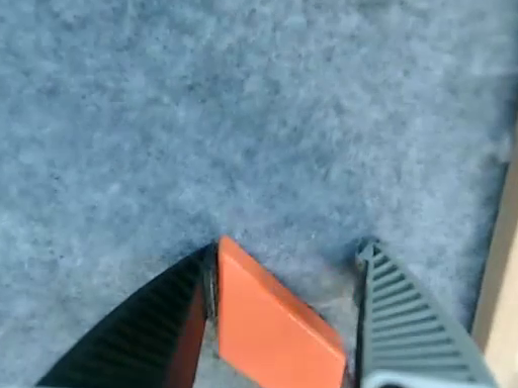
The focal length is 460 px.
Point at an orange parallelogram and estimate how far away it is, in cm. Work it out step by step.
Location: (275, 340)
Opposite edges: (242, 372), (302, 303)
Size in pixels = √((302 − 242)² + (372 − 303)²) = 91 px
True size ≈ 2.6 cm
Depth = focal length × true size / size in pixels = 460 × 2.6 / 91 = 13.1 cm
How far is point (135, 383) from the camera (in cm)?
8.2
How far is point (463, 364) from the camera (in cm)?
8.1
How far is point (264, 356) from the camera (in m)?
0.123
